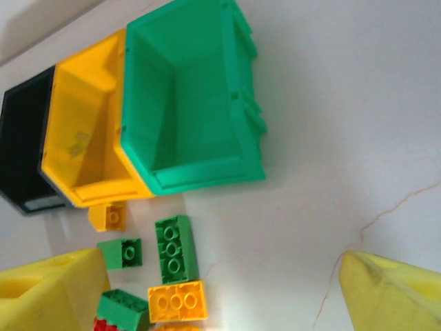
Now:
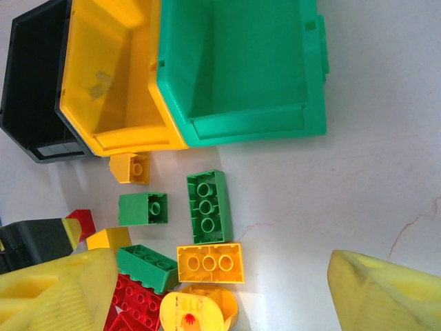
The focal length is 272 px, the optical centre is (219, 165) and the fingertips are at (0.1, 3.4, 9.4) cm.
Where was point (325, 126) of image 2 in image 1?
[263, 172]
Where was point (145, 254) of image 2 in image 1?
[121, 298]
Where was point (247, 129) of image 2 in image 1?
[201, 178]
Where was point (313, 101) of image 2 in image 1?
[246, 153]
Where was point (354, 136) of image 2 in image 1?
[293, 178]
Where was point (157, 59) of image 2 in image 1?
[120, 125]
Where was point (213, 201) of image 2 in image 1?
[178, 243]
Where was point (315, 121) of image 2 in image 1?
[252, 169]
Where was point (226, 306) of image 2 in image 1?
out of view
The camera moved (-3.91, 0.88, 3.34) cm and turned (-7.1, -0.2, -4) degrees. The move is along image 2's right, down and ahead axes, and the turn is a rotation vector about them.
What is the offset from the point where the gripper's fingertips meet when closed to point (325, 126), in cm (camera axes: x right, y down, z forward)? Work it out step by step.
In image 1: (263, 172)
Lens distortion: small
Without the rotation = (263, 172) rotated by (7.1, 0.2, 4) degrees = (265, 141)
Parallax in x = 265 - 325 = -60 px
Pixels from centre = 265 - 219 = 46 px
Depth = (focal length * move right - pixels from centre * move ahead) / parallax = (272 * (-3.91) - 46 * 3.34) / (-60) = (-1063.52 - 153.64) / (-60) = -1217.16 / (-60) = 20.3 cm
Right of the camera = (x - centre x) * depth / focal length = (325 - 219) * 20.3 / 272 = 7.9 cm
Down from the camera = (y - centre y) * depth / focal length = (126 - 165) * 20.3 / 272 = -2.9 cm
From the fingertips = (right, down, depth) - fingertips = (7.9, -2.9, 20.3) - (0.1, 3.4, 9.4) = (7.8, -6.3, 10.9) cm
Between the fingers? no
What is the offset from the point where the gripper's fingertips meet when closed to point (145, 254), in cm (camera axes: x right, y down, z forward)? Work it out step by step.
In image 1: (121, 298)
Lens distortion: small
Without the rotation = (121, 298) rotated by (7.1, 0.2, 4) degrees = (119, 252)
Parallax in x = 119 - 145 = -26 px
Pixels from centre = 119 - 219 = -100 px
Depth = (focal length * move right - pixels from centre * move ahead) / parallax = (272 * (-3.91) - (-100) * 3.34) / (-26) = (-1063.52 - (-334)) / (-26) = -729.52 / (-26) = 28.1 cm
Right of the camera = (x - centre x) * depth / focal length = (145 - 219) * 28.1 / 272 = -7.6 cm
Down from the camera = (y - centre y) * depth / focal length = (254 - 165) * 28.1 / 272 = 9.2 cm
From the fingertips = (right, down, depth) - fingertips = (-7.6, 9.2, 28.1) - (0.1, 3.4, 9.4) = (-7.7, 5.8, 18.7) cm
Between the fingers? no
